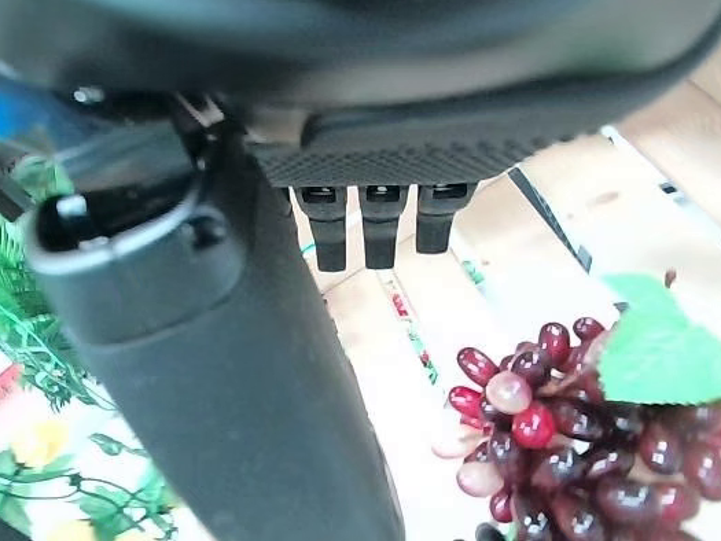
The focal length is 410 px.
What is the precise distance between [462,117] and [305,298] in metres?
0.04

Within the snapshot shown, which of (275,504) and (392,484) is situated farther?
(392,484)

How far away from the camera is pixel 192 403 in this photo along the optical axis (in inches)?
2.44

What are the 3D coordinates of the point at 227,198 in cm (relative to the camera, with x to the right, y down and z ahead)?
(-1.8, -1.0, 5.6)

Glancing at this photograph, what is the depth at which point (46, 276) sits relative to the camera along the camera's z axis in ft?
0.17

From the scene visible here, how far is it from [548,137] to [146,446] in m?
0.08

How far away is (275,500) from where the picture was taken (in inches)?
2.95

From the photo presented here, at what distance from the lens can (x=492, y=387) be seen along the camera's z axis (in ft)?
0.66

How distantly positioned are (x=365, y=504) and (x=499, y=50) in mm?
89

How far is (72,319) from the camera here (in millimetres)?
53

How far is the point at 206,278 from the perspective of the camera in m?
0.05

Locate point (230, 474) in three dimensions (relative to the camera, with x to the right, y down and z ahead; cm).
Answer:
(-2.3, 3.6, 7.0)

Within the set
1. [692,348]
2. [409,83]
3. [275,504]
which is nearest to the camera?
[409,83]

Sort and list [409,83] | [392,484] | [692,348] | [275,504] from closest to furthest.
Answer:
[409,83] → [275,504] → [392,484] → [692,348]

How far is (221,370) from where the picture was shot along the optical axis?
0.06 m

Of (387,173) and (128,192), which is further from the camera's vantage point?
(387,173)

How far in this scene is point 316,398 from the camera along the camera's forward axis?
0.07 m

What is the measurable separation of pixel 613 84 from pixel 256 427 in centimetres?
7.0

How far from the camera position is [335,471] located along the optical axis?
8.0 cm

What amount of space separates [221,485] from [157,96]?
0.205ft

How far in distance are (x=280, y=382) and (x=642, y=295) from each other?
19.2 centimetres

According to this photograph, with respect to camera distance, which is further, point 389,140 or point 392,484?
point 392,484

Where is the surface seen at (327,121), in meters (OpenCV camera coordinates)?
(-0.005, -0.022, 0.062)
